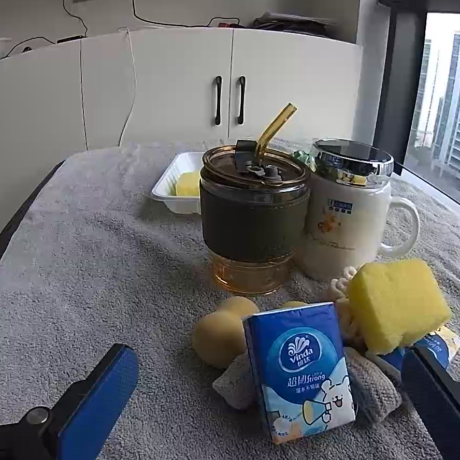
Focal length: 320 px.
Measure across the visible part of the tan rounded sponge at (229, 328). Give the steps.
Real size: about 5.5 cm
Edges: (198, 357), (256, 304)
Size in pixels = sqrt((256 - 198)^2 + (357 - 304)^2) = 79 px
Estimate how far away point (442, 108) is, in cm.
87.6
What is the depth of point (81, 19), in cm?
74.6
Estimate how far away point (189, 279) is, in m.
0.284
